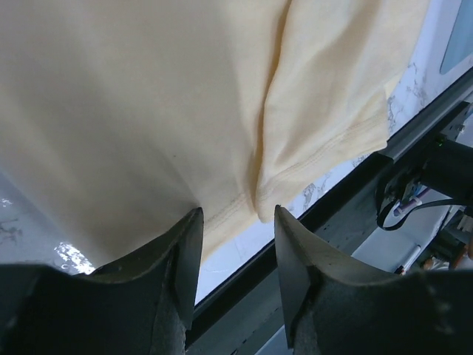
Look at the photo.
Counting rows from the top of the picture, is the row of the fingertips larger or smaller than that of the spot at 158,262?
Smaller.
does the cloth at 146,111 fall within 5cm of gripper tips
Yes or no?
No.
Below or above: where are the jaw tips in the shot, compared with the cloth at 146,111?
Below.
